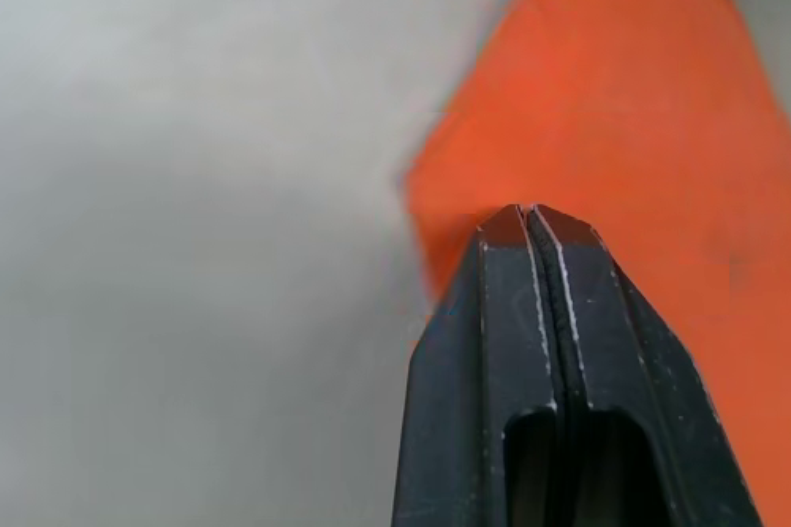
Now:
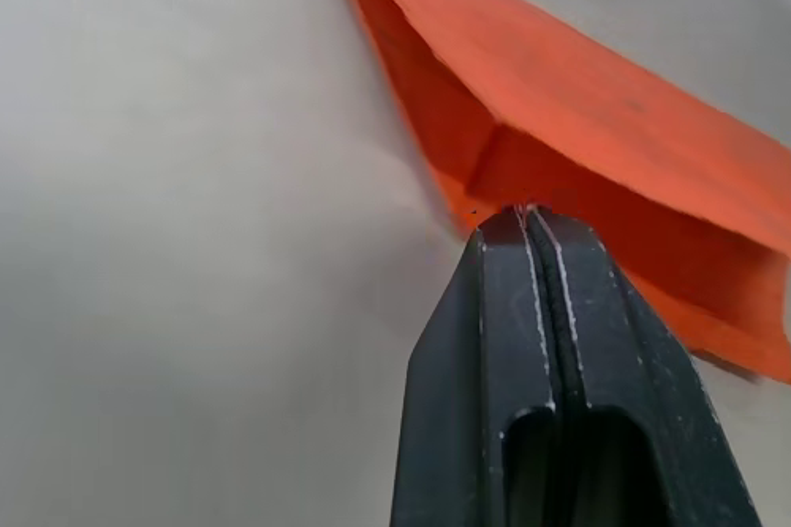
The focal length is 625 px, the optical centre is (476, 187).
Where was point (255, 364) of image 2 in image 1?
[243, 310]
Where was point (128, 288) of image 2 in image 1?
[108, 252]
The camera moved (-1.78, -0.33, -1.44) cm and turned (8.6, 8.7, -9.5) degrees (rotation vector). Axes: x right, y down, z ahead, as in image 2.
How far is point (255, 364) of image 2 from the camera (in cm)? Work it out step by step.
In image 1: (243, 310)
Lens distortion: small
Without the rotation = (243, 310) rotated by (-8.6, -8.7, 9.5) degrees = (88, 370)
Parallax in x = 88 - 255 = -167 px
Pixels from centre = 88 - 476 = -388 px
Depth = (focal length × move right - pixels from centre × move ahead) / parallax = (625 × (-1.78) - (-388) × (-1.44)) / (-167) = (-1112.5 - 558.72) / (-167) = -1671.22 / (-167) = 10.0 cm
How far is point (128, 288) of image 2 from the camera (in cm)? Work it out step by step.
In image 1: (108, 252)
Lens distortion: small
Without the rotation = (108, 252) rotated by (-8.6, -8.7, 9.5) degrees = (-59, 282)
Parallax in x = -59 - 128 = -187 px
Pixels from centre = -59 - 476 = -535 px
Depth = (focal length × move right - pixels from centre × move ahead) / parallax = (625 × (-1.78) - (-535) × (-1.44)) / (-187) = (-1112.5 - 770.4) / (-187) = -1882.9 / (-187) = 10.1 cm
